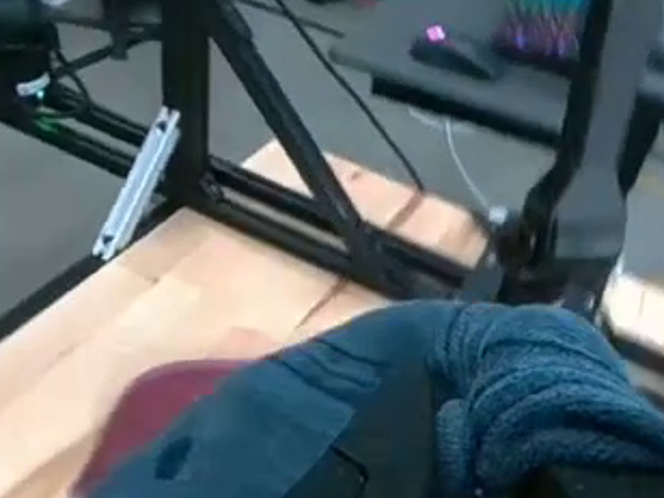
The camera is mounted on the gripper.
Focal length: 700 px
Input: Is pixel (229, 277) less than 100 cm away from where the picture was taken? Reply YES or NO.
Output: YES
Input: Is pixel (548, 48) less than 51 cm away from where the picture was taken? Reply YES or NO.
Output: NO
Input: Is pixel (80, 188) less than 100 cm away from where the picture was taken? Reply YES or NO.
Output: NO
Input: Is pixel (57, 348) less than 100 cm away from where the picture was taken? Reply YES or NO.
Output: YES
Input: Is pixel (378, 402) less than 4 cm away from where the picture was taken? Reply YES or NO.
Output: NO
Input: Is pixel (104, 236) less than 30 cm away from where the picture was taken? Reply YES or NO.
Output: NO
